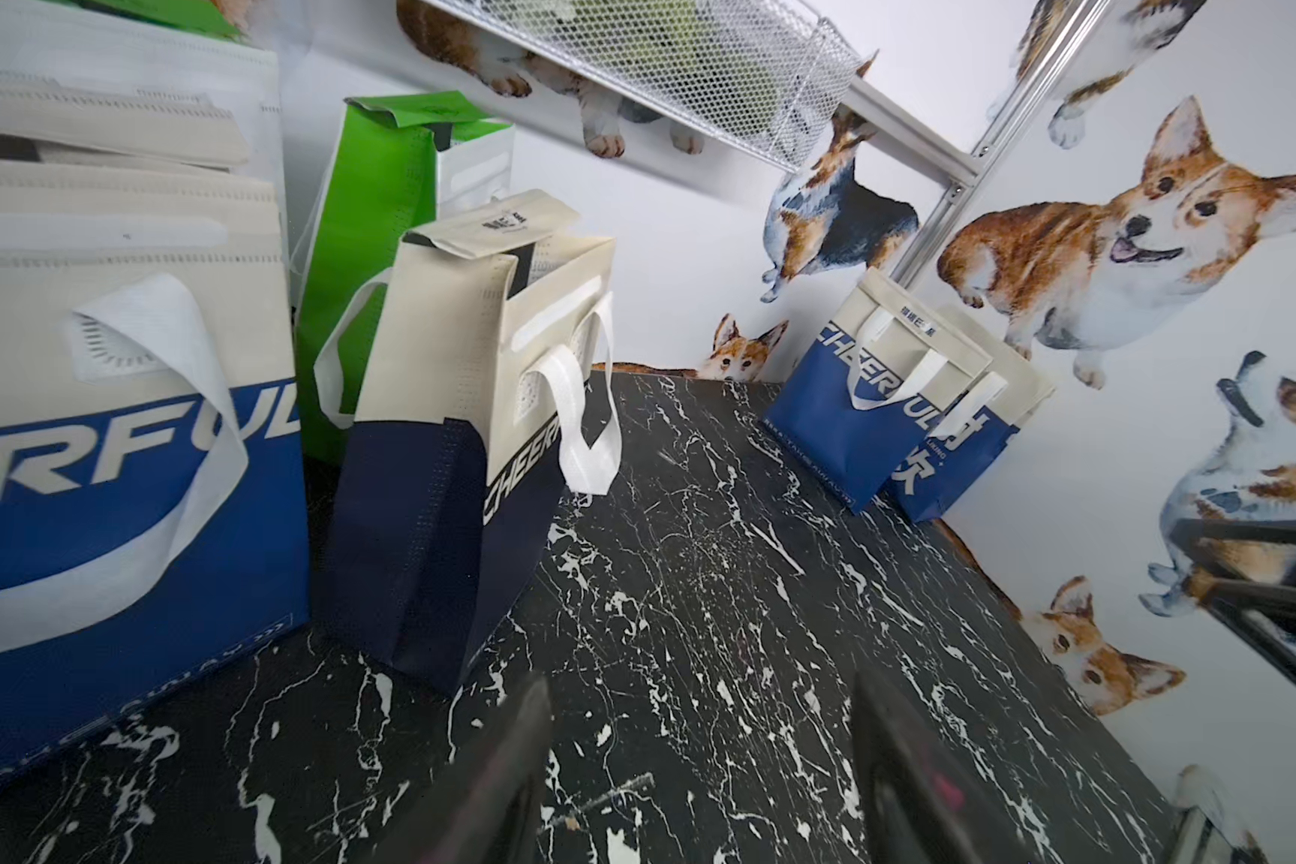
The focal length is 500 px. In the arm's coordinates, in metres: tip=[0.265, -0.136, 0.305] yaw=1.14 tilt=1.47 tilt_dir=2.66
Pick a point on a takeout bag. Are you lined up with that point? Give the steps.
Takeout bag: pixel (468, 408)
Going straight down, the gripper lands: below the picture
Gap right in the picture ≈ -0.085 m
Gap up in the picture ≈ 0.152 m
Picture right, in the arm's axes = (cos(yaw), sin(yaw)) = (cos(1.14), sin(1.14)) = (0.418, 0.909)
Picture up, in the arm's axes = (-sin(yaw), cos(yaw)) = (-0.909, 0.418)
Move = gap right · picture right + gap up · picture up = -0.085 · (0.418, 0.909) + 0.152 · (-0.909, 0.418) = (-0.174, -0.014) m
Goal = tip + move = (0.265, -0.136) + (-0.174, -0.014) = (0.091, -0.150) m
Distance to move = √((-0.174)² + (-0.014)²) = 0.175 m
Lined up (within 0.02 m)? 0.175 ≥ 0.02, so no
